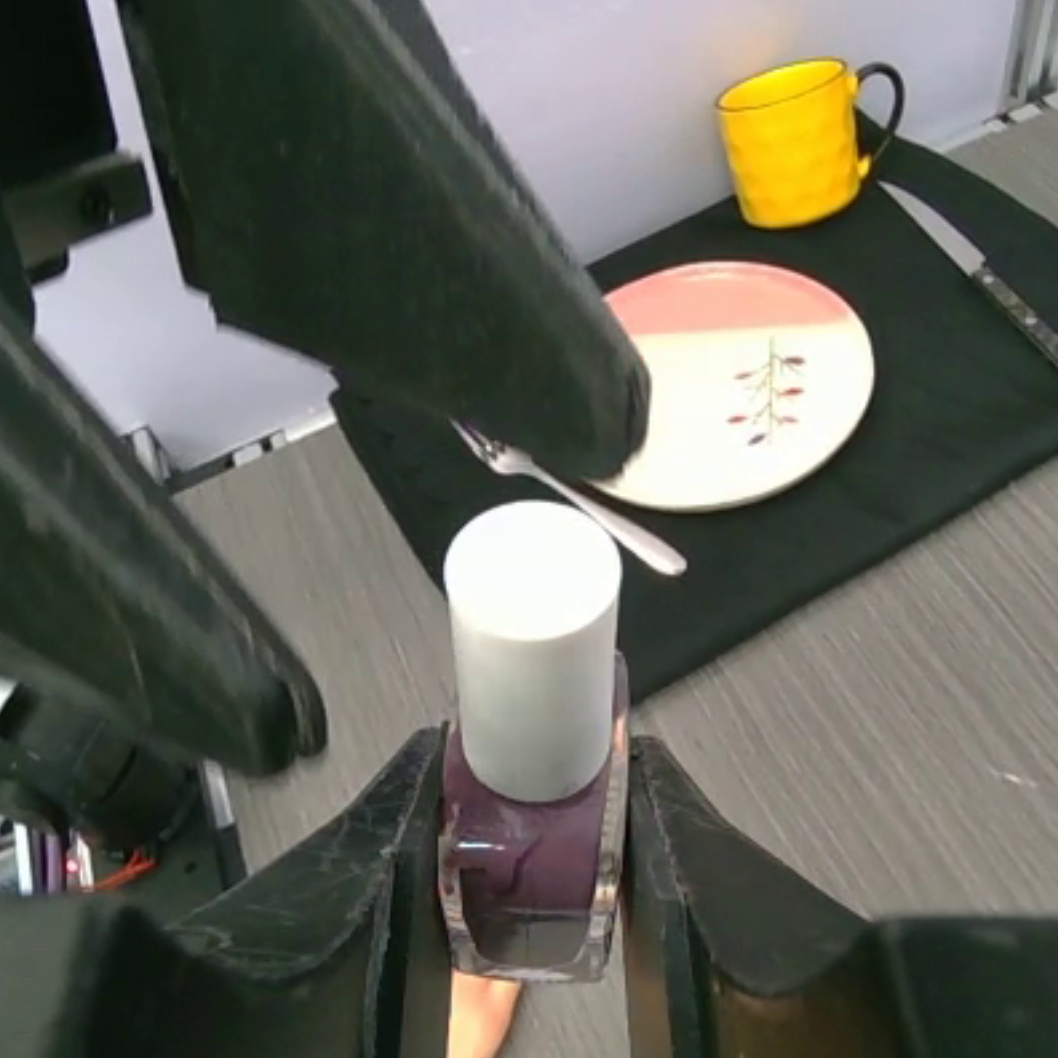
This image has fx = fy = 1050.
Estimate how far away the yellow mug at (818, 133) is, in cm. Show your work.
True span ≈ 10.2 cm
Edge pixels: (800, 61), (837, 209)
Apparent span = sqrt((837 - 800)^2 + (209 - 61)^2) = 153 px
Distance = focal length * true span / apparent span = 1050 * 10.2 / 153 = 70.0 cm
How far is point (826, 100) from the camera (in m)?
0.672
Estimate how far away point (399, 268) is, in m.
0.122
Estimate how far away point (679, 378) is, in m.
0.667
